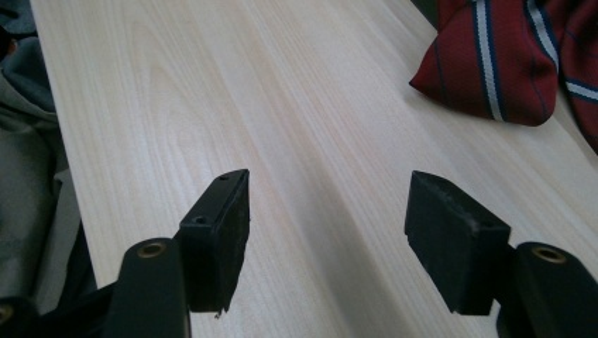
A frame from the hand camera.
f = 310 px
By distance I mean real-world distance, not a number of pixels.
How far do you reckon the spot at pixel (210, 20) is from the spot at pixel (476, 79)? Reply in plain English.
They're about 16.2 centimetres apart.
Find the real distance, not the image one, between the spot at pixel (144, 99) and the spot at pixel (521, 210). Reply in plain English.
Looks like 21.6 centimetres.
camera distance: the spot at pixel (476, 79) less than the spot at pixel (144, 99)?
Yes.
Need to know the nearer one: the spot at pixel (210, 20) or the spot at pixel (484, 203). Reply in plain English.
That's the spot at pixel (484, 203).
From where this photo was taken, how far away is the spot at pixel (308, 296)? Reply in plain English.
Maybe 14.6 centimetres.
